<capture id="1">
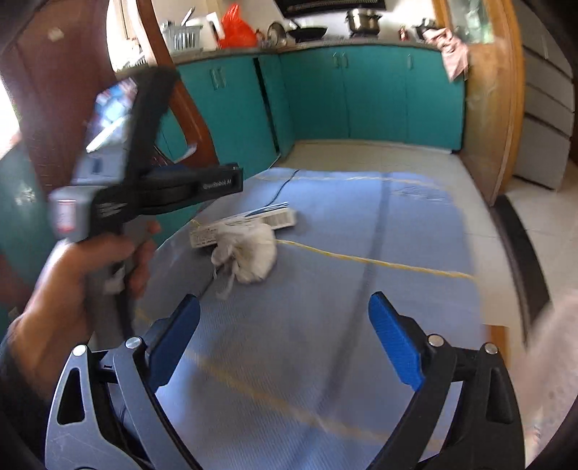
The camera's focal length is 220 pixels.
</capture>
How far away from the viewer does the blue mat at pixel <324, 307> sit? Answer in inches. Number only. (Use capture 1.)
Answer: 7.1
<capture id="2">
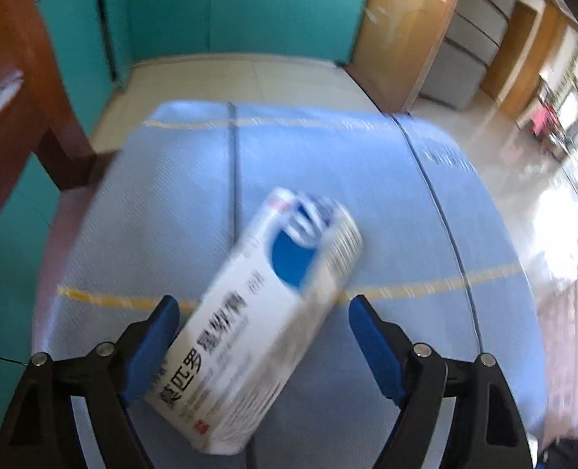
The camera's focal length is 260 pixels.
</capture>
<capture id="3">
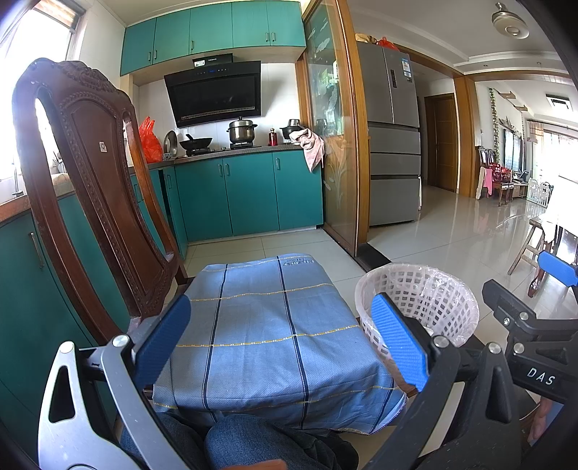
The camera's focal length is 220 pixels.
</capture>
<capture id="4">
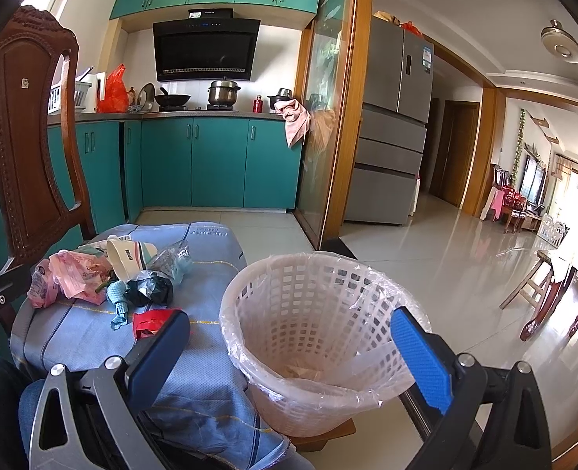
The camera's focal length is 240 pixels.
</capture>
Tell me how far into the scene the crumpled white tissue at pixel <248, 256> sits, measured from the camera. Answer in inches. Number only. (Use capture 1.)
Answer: 8.6
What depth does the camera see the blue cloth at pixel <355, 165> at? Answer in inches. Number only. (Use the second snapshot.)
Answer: 7.4
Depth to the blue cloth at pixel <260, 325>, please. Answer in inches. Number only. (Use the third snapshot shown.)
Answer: 16.6
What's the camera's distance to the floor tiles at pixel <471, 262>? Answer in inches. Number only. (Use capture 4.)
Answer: 64.0
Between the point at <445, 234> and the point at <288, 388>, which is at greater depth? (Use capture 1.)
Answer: point at <445, 234>
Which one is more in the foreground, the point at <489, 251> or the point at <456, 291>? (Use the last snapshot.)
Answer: point at <456, 291>
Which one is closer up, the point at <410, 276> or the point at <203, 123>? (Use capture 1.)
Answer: point at <410, 276>
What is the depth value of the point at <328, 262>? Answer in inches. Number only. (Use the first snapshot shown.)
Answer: 8.5
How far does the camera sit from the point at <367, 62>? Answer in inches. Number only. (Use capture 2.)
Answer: 44.3
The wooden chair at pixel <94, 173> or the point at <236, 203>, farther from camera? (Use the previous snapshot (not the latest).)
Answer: point at <236, 203>
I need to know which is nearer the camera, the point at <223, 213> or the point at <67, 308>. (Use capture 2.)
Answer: point at <67, 308>
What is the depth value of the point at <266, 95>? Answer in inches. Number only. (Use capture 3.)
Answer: 79.7
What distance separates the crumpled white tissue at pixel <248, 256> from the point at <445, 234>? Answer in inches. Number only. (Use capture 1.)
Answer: 8.5
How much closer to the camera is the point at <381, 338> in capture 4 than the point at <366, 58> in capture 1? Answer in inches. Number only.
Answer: 25.4
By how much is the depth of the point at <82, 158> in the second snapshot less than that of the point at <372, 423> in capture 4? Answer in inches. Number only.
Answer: 15.1
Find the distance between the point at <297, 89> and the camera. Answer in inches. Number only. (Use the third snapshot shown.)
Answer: 80.4
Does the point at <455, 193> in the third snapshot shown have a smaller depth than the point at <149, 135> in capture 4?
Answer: No.
